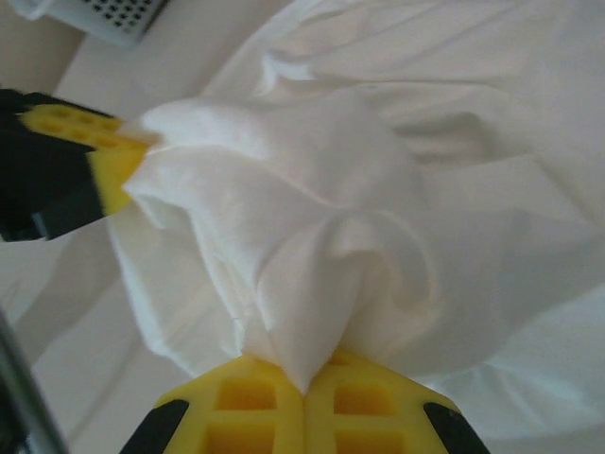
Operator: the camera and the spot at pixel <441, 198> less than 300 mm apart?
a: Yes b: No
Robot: a
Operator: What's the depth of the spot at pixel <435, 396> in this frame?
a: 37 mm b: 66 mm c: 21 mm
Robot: b
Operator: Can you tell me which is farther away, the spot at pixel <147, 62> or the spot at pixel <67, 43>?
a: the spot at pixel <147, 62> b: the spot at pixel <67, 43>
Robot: b
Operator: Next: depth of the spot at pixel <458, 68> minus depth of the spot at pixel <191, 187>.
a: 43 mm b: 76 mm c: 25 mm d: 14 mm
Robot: a
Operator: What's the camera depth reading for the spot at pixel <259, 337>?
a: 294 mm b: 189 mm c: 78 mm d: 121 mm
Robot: c
